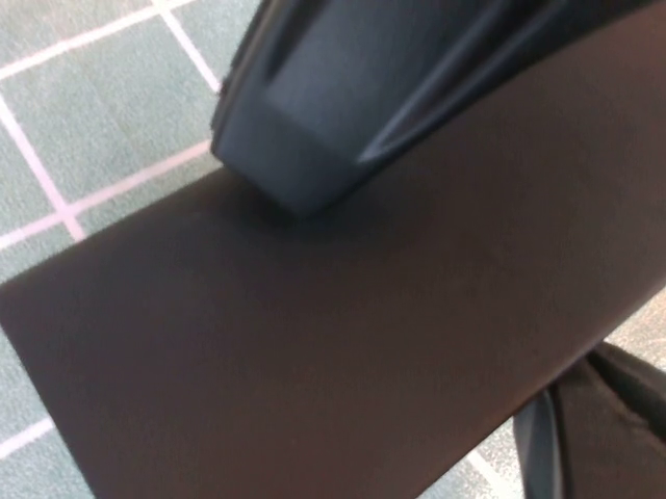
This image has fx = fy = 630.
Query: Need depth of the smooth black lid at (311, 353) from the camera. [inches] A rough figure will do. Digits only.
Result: 4
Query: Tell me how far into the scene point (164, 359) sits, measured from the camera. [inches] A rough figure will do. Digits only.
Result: 4
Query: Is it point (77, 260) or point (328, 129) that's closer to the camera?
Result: point (328, 129)
